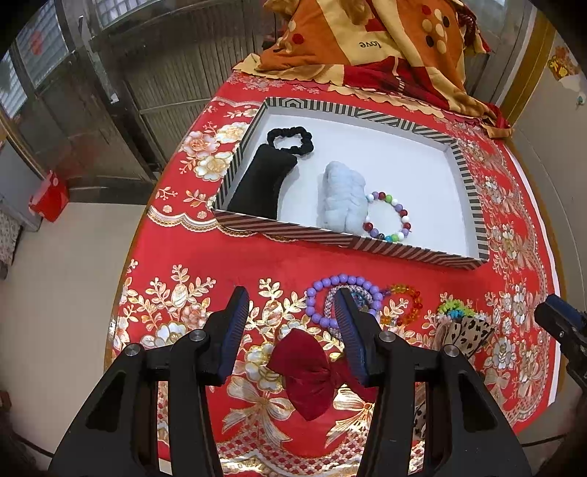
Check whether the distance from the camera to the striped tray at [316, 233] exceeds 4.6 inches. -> Yes.
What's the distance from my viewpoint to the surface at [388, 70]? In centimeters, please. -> The estimated depth of the surface at [388, 70] from the camera is 40.4 centimeters.
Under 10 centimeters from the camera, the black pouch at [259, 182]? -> No.
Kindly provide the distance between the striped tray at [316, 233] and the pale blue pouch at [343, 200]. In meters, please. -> Going straight from the striped tray at [316, 233] to the pale blue pouch at [343, 200] covers 0.045 meters.
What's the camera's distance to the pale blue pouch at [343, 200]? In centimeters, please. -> The z-distance from the camera to the pale blue pouch at [343, 200] is 22.5 centimeters.
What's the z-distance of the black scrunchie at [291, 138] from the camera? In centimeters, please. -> From where the picture was taken, the black scrunchie at [291, 138] is about 31.5 centimeters away.
